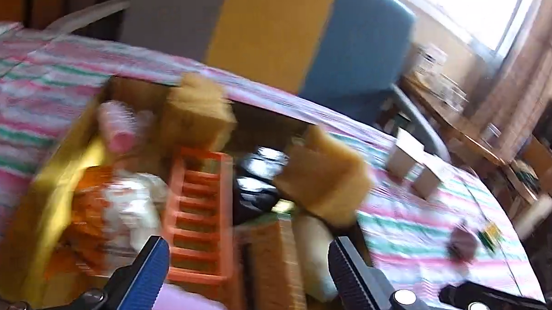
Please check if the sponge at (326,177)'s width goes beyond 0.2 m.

No

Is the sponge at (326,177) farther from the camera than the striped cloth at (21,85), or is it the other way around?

striped cloth

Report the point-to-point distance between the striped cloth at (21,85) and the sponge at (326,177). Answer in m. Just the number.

0.430

